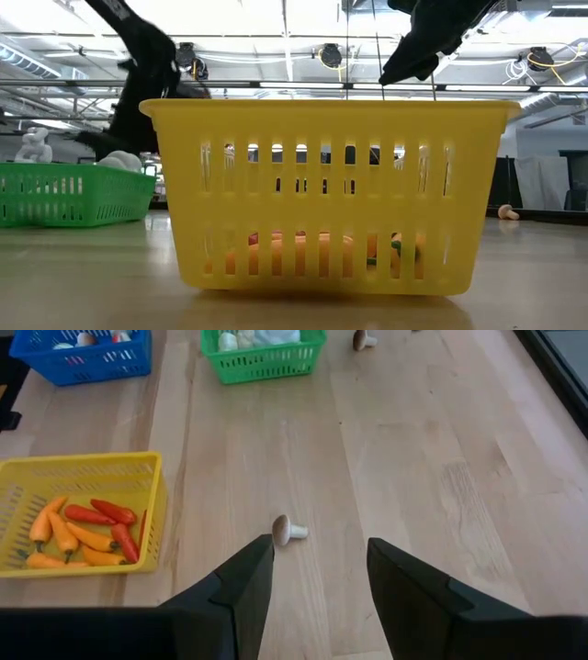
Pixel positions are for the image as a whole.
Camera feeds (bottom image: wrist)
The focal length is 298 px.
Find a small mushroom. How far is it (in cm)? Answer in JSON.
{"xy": [287, 529], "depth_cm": 28.4}
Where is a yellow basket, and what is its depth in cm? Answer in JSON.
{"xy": [84, 514], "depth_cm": 29.8}
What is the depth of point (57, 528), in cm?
28.9
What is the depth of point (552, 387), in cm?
40.4
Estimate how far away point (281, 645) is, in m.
0.260
